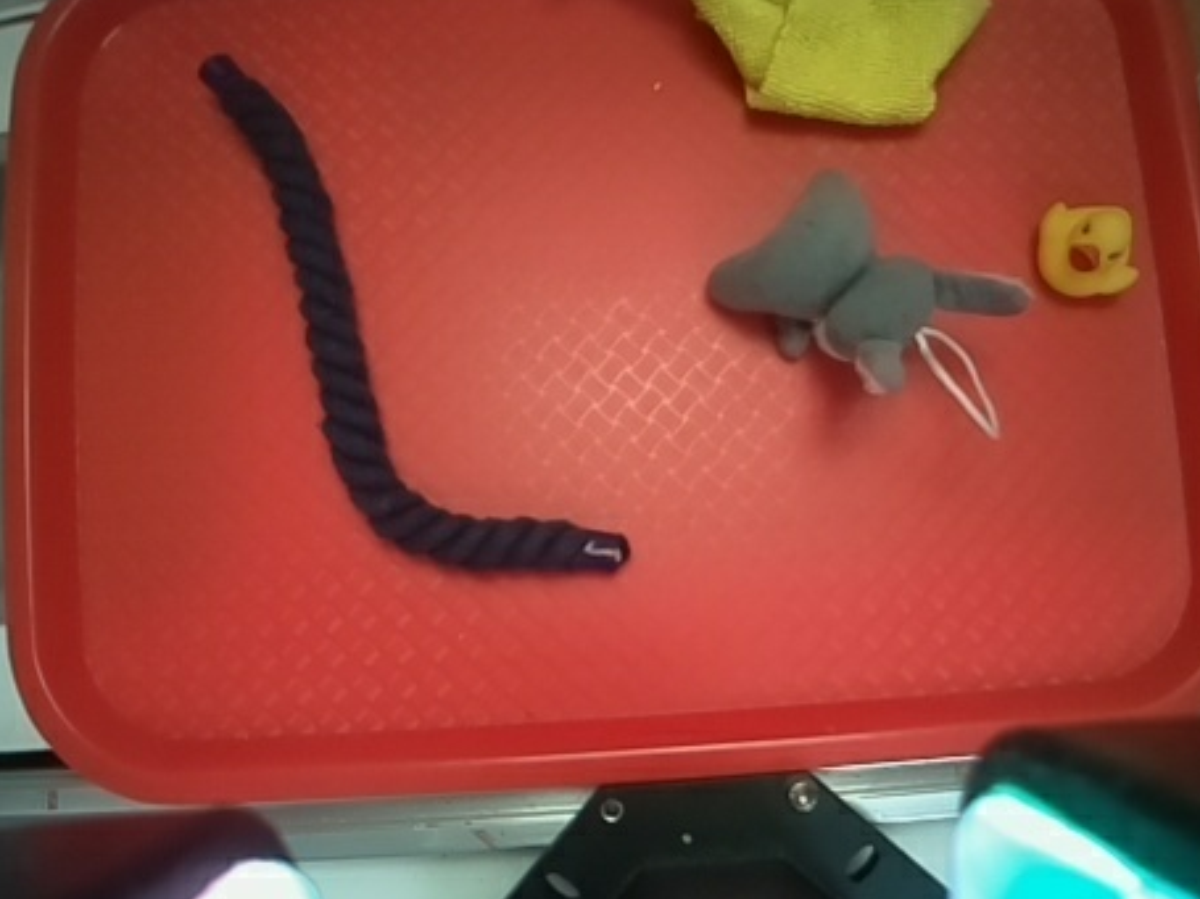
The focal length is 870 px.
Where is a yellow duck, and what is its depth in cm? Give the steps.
Location: (1087, 251)
Edge pixels: (1037, 251), (1132, 251)
Span in pixels = 1132 - 1037 = 95 px
Actual span ~ 3.0 cm
Distance = focal length * actual span / span in pixels = 870 * 3.0 / 95 = 27.5 cm
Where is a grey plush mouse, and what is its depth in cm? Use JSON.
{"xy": [863, 291], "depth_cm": 25.8}
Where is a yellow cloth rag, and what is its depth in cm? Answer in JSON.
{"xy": [847, 30], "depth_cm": 28.3}
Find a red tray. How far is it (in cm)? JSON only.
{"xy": [642, 697], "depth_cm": 28.6}
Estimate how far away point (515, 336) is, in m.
0.29
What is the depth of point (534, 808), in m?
0.29
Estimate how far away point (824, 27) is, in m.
0.28
